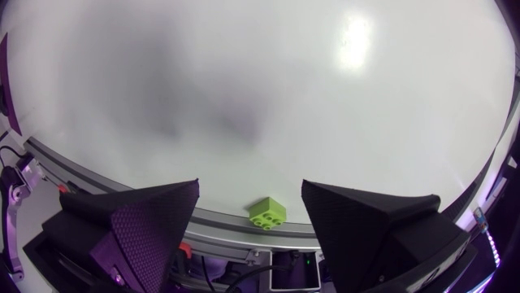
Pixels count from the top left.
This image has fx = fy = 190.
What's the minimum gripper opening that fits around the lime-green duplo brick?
roughly 4.3 cm

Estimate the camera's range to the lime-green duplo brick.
roughly 19.2 cm

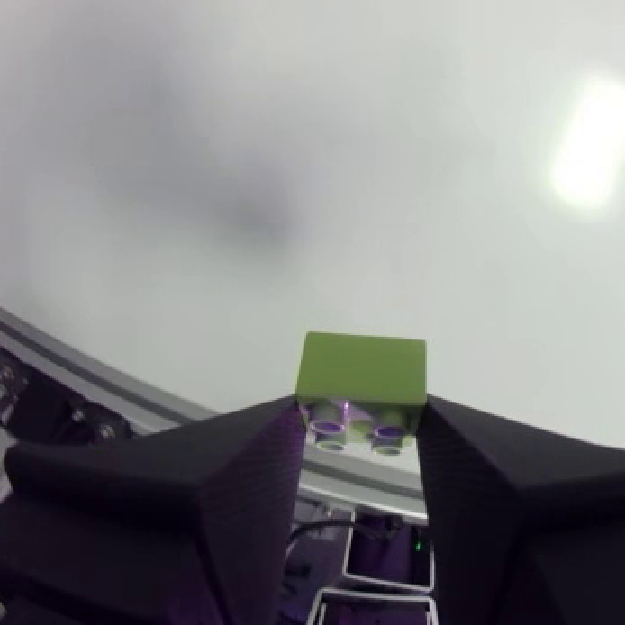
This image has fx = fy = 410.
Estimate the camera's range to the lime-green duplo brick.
roughly 10.2 cm

